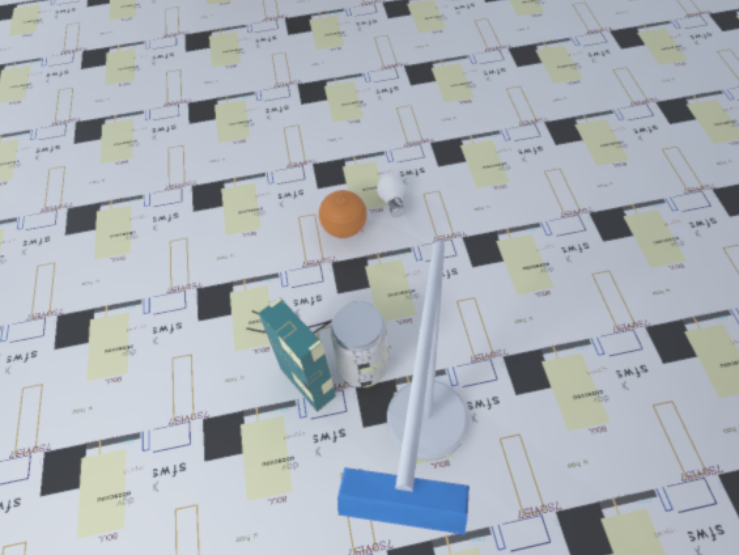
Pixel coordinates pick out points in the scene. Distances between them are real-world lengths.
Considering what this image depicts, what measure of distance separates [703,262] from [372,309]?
1.850 ft

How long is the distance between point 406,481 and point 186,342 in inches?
25.63

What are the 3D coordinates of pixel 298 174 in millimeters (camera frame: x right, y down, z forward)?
(-130, -189, 1208)

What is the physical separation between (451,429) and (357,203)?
39.0 cm

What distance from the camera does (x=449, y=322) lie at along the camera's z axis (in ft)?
3.379

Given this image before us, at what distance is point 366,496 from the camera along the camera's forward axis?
465 millimetres

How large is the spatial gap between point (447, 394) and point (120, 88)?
36.97 inches

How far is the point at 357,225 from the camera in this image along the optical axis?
1083 mm

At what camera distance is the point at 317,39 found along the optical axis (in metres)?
1.411

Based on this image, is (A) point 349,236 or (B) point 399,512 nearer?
(B) point 399,512

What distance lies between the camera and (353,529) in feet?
2.886

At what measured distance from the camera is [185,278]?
3.614 feet

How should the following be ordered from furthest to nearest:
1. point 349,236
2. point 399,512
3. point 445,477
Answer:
1. point 349,236
2. point 445,477
3. point 399,512

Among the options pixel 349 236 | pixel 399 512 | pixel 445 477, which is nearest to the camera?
pixel 399 512

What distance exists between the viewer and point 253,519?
89.4 cm

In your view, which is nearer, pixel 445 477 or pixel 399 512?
pixel 399 512

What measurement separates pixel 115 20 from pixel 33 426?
0.955 meters

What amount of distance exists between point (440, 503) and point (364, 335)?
430 mm

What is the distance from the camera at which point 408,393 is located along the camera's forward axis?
954 millimetres

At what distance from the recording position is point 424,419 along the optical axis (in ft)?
3.059

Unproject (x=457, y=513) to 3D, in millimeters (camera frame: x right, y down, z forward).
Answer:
(59, 159, 456)

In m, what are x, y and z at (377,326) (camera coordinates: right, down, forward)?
(0.011, 0.065, 0.886)
